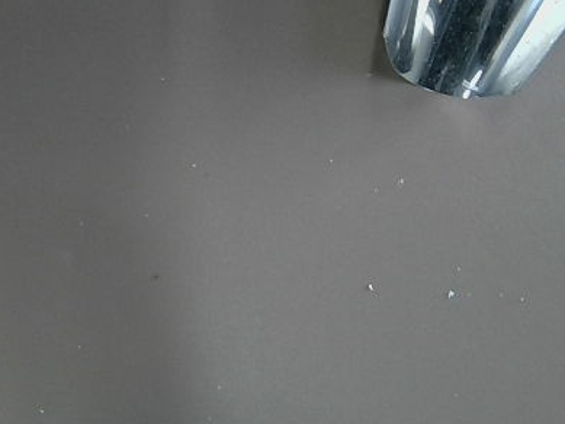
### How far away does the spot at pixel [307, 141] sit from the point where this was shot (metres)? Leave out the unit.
0.324

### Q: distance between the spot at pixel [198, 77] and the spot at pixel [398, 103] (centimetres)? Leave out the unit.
9.7

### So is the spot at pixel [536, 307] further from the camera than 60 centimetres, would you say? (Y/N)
N

